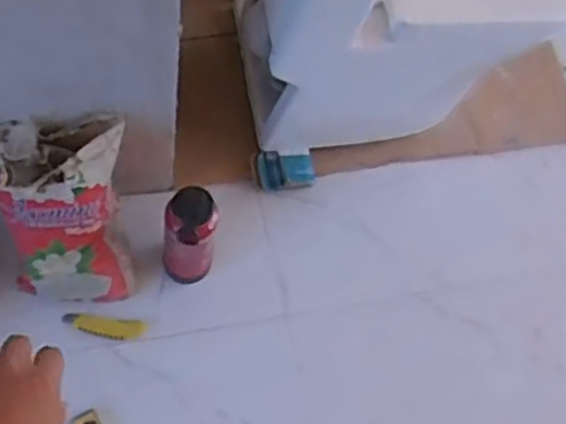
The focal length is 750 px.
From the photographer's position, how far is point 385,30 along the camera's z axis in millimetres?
1251

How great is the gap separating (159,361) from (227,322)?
158 millimetres

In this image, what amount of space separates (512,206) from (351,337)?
458mm

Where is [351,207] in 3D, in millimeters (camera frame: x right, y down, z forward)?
(137, -8, 1580)

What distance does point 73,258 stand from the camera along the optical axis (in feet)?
4.126

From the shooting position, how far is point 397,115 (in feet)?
5.340

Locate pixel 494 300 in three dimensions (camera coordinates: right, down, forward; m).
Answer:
(0.415, 0.177, 1.544)

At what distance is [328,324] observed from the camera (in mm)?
1488

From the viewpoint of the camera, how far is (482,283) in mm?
1545

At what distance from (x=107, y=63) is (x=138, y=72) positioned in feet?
0.176

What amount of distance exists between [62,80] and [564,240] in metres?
1.049

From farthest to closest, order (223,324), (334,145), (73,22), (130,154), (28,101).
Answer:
(334,145) → (223,324) → (130,154) → (28,101) → (73,22)

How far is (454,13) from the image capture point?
1.578 m

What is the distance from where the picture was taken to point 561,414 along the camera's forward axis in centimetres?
151.7

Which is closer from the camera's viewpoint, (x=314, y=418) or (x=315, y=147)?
(x=314, y=418)

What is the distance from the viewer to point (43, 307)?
140.7 cm

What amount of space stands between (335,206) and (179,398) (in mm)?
509

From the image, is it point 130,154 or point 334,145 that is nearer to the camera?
point 130,154

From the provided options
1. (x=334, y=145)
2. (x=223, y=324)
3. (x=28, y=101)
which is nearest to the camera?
(x=28, y=101)

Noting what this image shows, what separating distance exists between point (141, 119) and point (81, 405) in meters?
0.546

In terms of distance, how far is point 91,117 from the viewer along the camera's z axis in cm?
119.9

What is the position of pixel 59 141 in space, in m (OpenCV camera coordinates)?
(-0.367, -0.115, 1.201)

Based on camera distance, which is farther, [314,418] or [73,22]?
[314,418]
